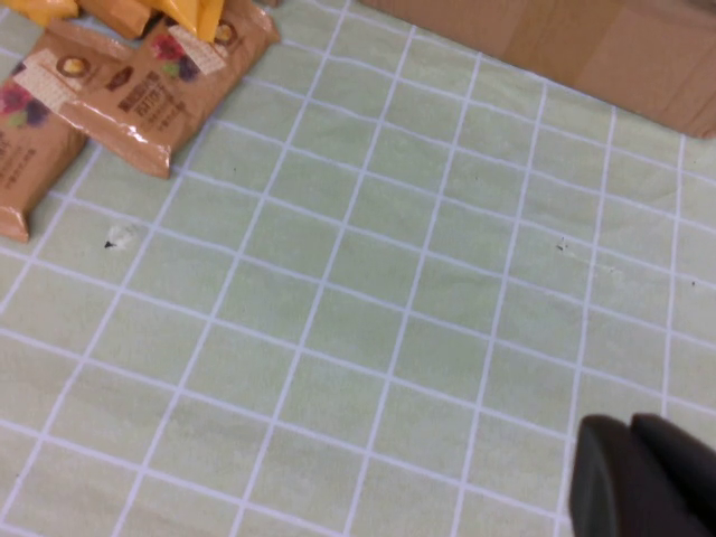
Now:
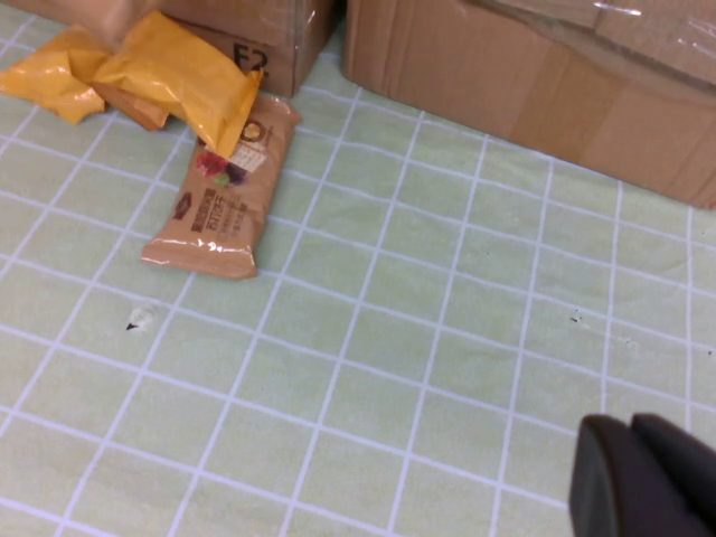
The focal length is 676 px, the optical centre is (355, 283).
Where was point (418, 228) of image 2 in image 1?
[406, 151]
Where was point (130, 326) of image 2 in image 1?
[108, 244]
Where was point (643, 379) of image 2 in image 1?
[625, 308]
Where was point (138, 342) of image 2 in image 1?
[116, 261]
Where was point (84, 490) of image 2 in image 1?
[63, 406]
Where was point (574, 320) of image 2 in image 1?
[560, 248]
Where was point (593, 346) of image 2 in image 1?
[577, 274]
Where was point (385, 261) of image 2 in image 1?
[370, 183]
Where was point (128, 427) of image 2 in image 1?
[107, 345]
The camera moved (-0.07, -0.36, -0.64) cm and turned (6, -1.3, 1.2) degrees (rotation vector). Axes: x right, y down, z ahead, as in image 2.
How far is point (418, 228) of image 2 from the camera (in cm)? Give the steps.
Match in image 1: (406, 151)
Lens distortion: small
Without the rotation = (406, 151) rotated by (-6, 1.3, -1.2) degrees = (419, 222)
Shift in y = 222 - 228 = -6 px, too small to triangulate
Estimated depth: about 44.2 cm
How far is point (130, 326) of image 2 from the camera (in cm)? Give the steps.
Match in image 1: (108, 244)
Lens distortion: small
Without the rotation = (108, 244) rotated by (-6, 1.3, -1.2) degrees = (125, 320)
Shift in y = 320 - 326 = -6 px, too small to triangulate
Estimated depth: about 37.6 cm
